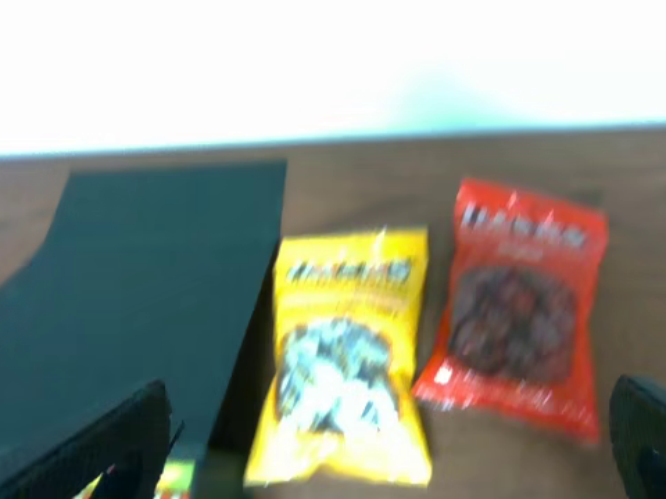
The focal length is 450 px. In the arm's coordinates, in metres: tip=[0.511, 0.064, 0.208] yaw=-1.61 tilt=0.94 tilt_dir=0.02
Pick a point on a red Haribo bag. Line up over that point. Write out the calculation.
Red Haribo bag: at (512, 366)
Where the gripper would land: (408, 467)
Offset right in the image ~ 0.065 m
Offset up in the image ~ 0.056 m
Image right, in the arm's axes = (cos(yaw), sin(yaw)) = (cos(-1.61), sin(-1.61)) = (-0.039, -0.999)
Image up, in the arm's axes = (-sin(yaw), cos(yaw)) = (0.999, -0.039)
Move = offset right * image right + offset up * image up = 0.065 * (-0.039, -0.999) + 0.056 * (0.999, -0.039) = (0.053, -0.067) m
Target = tip + move = (0.511, 0.064) + (0.053, -0.067) = (0.564, -0.003) m
Distance to move = sqrt(0.053**2 + (-0.067)**2) = 0.085 m
Lined up already (within 0.02 m)? 0.085 >= 0.02, so no
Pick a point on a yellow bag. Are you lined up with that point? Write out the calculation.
Yellow bag: at (339, 423)
Where the gripper would land: (408, 467)
Offset right in the image ~ -0.041 m
Offset up in the image ~ 0.023 m
Image right, in the arm's axes = (cos(yaw), sin(yaw)) = (cos(-1.61), sin(-1.61)) = (-0.039, -0.999)
Image up, in the arm's axes = (-sin(yaw), cos(yaw)) = (0.999, -0.039)
Move = offset right * image right + offset up * image up = -0.041 * (-0.039, -0.999) + 0.023 * (0.999, -0.039) = (0.025, 0.040) m
Target = tip + move = (0.511, 0.064) + (0.025, 0.040) = (0.536, 0.104) m
Distance to move = sqrt(0.025**2 + 0.040**2) = 0.047 m
Lined up (within 0.02 m)? 0.047 >= 0.02, so no
